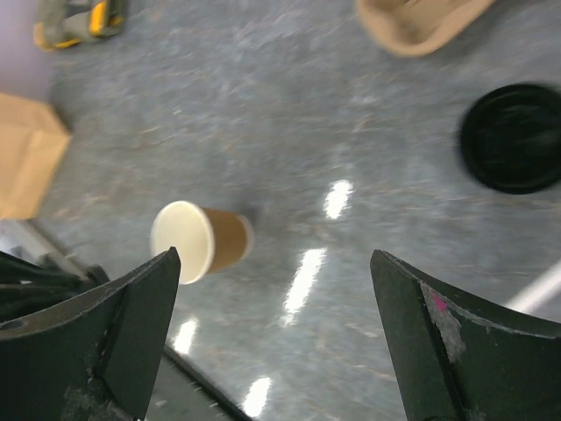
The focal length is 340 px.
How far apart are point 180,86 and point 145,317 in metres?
0.451

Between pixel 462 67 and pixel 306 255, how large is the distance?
0.243 meters

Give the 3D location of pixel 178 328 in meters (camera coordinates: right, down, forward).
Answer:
(-0.145, 0.169, 0.493)

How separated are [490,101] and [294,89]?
20.5 cm

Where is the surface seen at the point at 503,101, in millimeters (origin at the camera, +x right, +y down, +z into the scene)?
(189, -92, 285)

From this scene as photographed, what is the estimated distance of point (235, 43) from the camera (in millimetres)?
446

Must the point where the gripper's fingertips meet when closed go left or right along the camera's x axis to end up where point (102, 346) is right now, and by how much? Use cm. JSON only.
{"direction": "left", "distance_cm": 4.2}

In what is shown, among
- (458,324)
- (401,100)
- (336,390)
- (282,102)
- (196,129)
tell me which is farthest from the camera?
(196,129)

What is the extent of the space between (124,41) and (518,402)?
65.8 cm

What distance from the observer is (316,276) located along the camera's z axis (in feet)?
1.270

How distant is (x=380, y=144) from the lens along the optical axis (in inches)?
13.87

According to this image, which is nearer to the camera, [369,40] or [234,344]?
[369,40]

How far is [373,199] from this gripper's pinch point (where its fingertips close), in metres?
0.232

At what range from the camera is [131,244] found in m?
0.544

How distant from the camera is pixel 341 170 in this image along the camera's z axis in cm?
37.3

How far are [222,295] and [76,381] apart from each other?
38.7cm

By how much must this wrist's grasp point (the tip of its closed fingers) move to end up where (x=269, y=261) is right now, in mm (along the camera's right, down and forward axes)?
(-10, 41, 269)

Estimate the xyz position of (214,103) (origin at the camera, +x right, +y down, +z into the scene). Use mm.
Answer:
(-87, -145, 462)

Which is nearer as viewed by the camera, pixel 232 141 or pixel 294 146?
pixel 294 146

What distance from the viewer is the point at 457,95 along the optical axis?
0.318m

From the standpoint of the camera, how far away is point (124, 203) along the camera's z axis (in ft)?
1.815

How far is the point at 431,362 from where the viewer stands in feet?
0.304

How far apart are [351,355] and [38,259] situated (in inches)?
25.75

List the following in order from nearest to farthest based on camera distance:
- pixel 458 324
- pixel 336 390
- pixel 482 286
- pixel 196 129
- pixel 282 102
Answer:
pixel 458 324, pixel 482 286, pixel 336 390, pixel 282 102, pixel 196 129

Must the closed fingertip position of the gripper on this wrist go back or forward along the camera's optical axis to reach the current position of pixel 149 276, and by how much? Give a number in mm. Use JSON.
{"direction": "back", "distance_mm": 34}

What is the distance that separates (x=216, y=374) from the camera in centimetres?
45.7

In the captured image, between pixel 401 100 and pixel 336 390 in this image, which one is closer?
pixel 401 100
